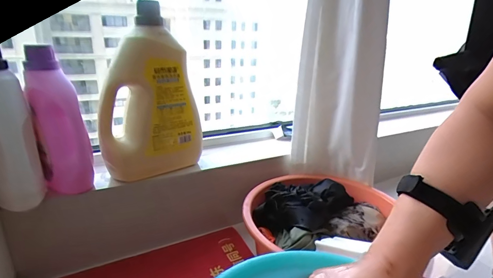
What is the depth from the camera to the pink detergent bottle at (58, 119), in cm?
57.3
